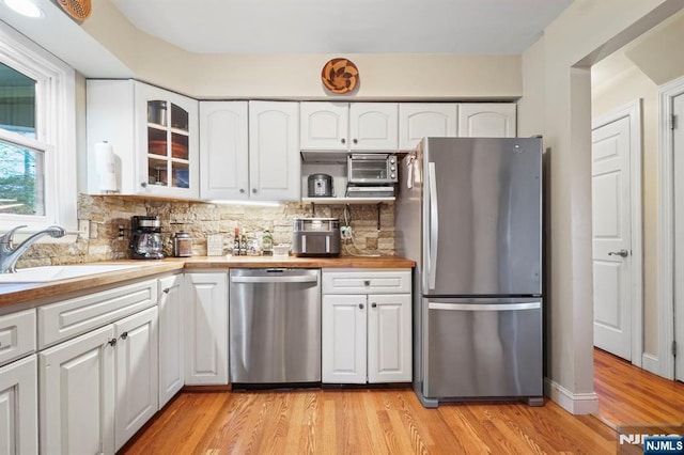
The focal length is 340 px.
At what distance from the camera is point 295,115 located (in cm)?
264

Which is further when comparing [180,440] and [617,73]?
[617,73]

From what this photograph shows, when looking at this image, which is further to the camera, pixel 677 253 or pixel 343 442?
pixel 677 253

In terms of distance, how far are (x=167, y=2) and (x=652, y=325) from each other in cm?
412

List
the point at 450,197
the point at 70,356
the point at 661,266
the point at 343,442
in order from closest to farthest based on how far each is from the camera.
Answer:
the point at 70,356, the point at 343,442, the point at 450,197, the point at 661,266

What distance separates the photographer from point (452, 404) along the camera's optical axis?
2.18 m

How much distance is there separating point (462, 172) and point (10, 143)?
259 cm

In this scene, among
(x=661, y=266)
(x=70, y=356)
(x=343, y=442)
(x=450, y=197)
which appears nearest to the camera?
(x=70, y=356)

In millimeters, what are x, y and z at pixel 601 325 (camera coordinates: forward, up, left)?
(3123, -903, -2394)

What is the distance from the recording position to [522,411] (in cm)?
209

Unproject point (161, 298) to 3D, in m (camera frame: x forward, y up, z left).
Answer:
(2.01, -0.42, 1.07)

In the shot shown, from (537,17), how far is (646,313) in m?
2.40

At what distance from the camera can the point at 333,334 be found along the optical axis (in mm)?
2328

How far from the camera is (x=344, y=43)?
248cm

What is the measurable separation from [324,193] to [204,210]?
108 cm

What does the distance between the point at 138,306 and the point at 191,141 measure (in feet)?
4.44

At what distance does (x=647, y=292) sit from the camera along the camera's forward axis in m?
2.69

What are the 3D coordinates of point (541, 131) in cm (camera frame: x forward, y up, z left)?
(237, 67, -139)

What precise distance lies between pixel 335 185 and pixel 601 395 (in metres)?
2.45

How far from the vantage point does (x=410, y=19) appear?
2.20 metres

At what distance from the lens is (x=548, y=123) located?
2.28 metres

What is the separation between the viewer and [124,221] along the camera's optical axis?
2.60 metres

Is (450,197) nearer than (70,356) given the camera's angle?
No
